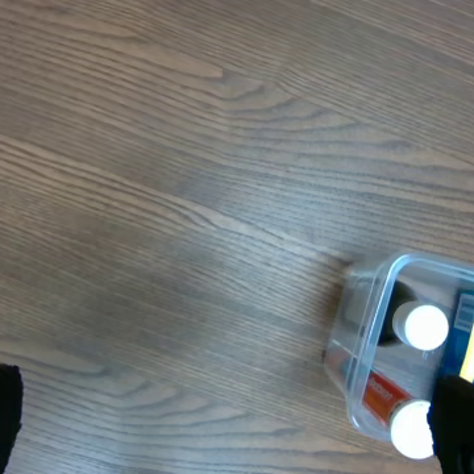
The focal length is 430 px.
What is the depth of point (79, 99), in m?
0.371
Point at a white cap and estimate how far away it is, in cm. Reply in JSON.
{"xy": [420, 320], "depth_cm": 27.6}
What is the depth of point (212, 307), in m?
0.380
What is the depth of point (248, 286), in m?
0.383
